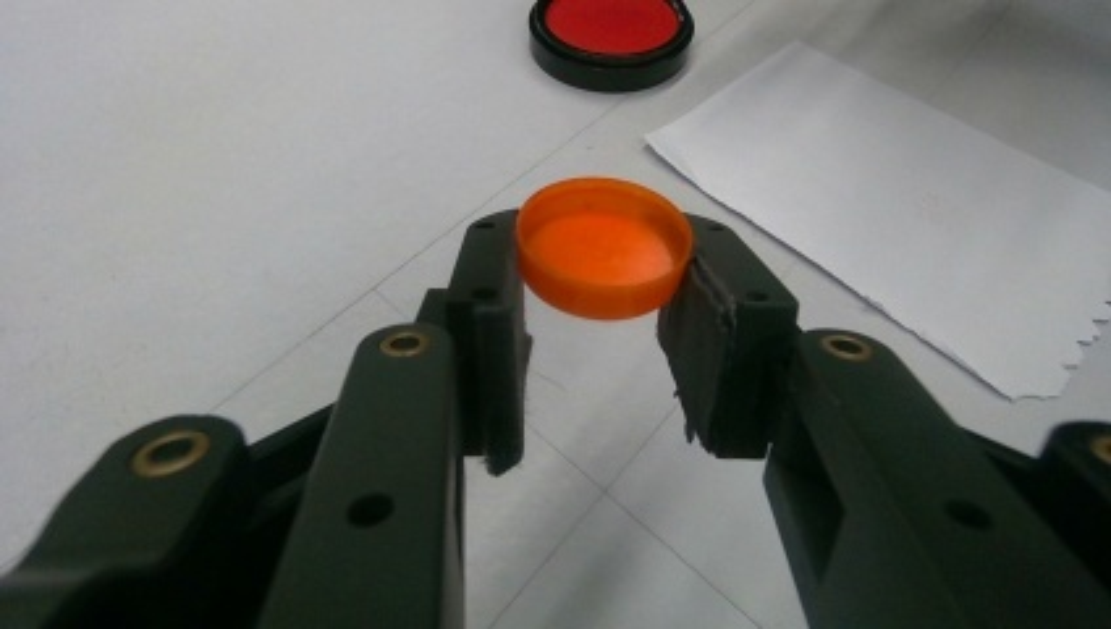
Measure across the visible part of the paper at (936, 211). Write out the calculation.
Physical span ≈ 14.5 cm
Opposite edges: (741, 79), (1092, 318)
Apparent span = √((1092 - 741)² + (318 - 79)²) = 425 px
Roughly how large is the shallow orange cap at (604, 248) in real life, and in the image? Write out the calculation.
Physical span ≈ 3.1 cm
Opposite edges: (520, 248), (690, 248)
Apparent span = 690 - 520 = 170 px
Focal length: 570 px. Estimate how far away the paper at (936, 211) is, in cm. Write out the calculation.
Distance from the camera = focal length × physical span / apparent span = 570 × 14.5 / 425 = 19.4 cm
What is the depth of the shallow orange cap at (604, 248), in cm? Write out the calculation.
Distance from the camera = focal length × physical span / apparent span = 570 × 3.1 / 170 = 10.4 cm
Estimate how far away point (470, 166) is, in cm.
20.5
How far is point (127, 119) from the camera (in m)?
0.215
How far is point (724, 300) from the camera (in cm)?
8.7
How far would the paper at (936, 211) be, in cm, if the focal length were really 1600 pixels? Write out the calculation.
Distance from the camera = focal length × physical span / apparent span = 1600 × 14.5 / 425 = 54.6 cm
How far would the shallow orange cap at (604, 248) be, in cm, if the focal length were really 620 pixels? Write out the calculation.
Distance from the camera = focal length × physical span / apparent span = 620 × 3.1 / 170 = 11.3 cm
